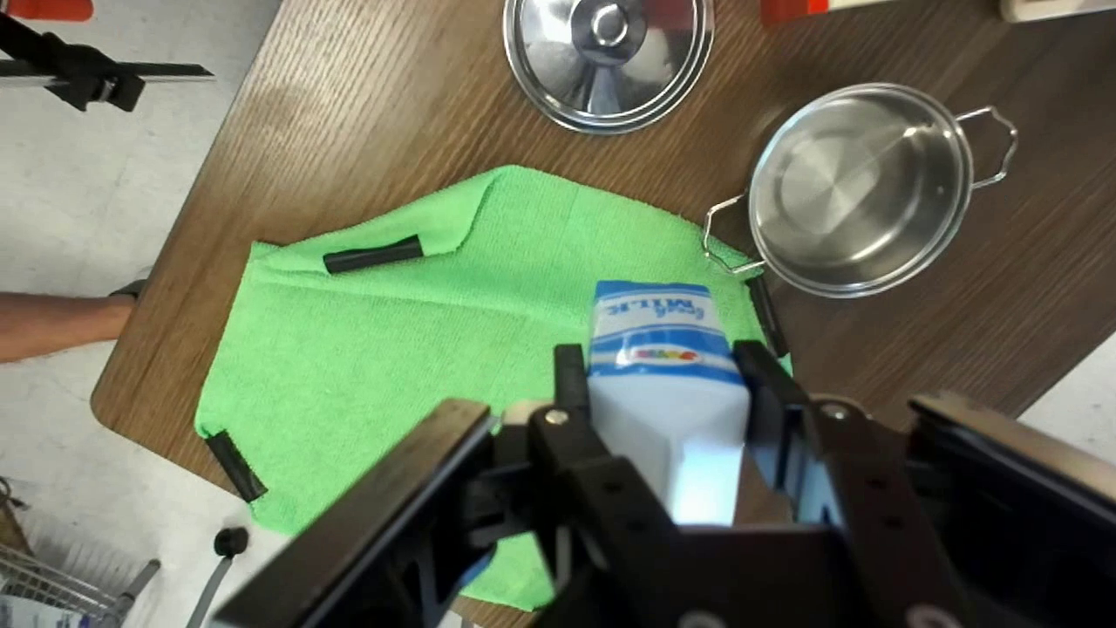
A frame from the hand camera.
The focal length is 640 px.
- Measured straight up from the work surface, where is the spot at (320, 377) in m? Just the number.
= 0.000
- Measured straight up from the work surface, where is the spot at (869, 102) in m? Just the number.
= 0.016
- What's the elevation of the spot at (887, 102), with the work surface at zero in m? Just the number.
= 0.018
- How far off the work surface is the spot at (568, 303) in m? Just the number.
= 0.016
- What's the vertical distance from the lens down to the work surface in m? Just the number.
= 0.326
